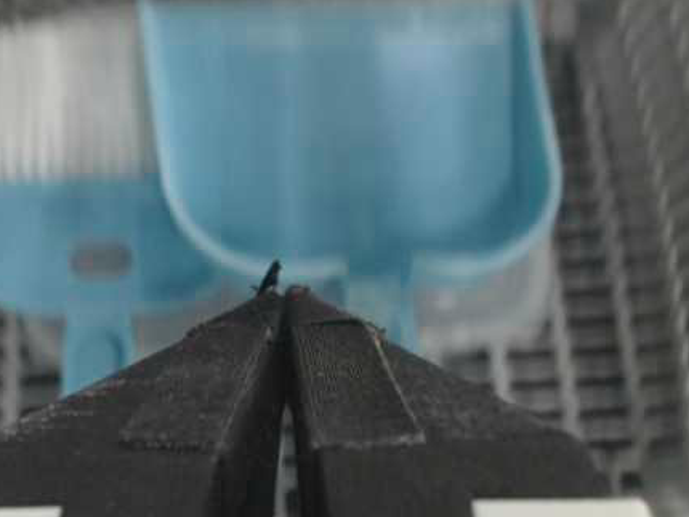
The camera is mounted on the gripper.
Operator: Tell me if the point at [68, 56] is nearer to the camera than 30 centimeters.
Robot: No
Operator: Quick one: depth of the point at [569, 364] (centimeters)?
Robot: The point at [569, 364] sits about 46 centimeters away.
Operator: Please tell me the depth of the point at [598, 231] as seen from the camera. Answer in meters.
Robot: The camera is 0.49 meters from the point at [598, 231].
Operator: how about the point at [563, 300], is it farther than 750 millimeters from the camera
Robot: No
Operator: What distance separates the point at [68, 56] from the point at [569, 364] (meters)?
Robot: roughly 0.26 meters
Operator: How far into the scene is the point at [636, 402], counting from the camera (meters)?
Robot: 0.46 meters or so.
